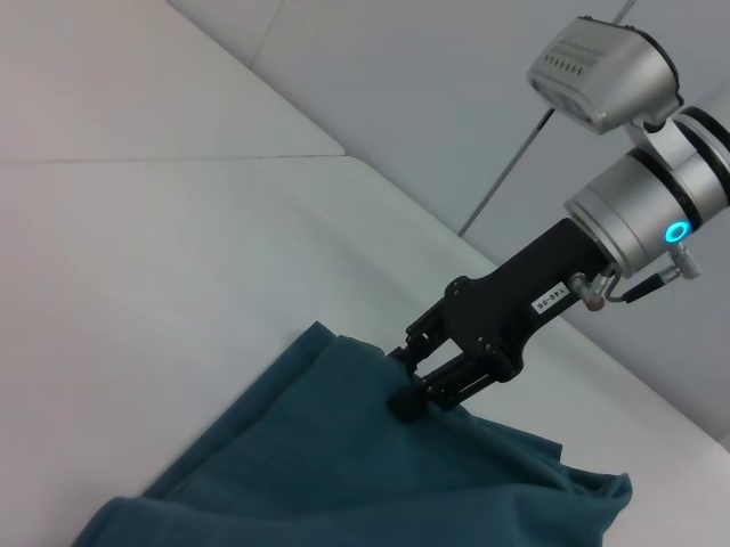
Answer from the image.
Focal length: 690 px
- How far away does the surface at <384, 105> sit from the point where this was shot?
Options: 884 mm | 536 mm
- 884 mm
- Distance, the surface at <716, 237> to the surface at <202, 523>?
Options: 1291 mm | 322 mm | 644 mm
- 644 mm
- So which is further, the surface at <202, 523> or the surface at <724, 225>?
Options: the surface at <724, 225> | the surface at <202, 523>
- the surface at <724, 225>
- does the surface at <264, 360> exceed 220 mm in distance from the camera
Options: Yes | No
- Yes
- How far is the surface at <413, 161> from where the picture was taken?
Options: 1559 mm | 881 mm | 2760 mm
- 881 mm
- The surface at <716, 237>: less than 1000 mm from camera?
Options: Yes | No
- Yes
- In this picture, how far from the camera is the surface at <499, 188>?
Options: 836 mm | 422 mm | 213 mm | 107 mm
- 836 mm
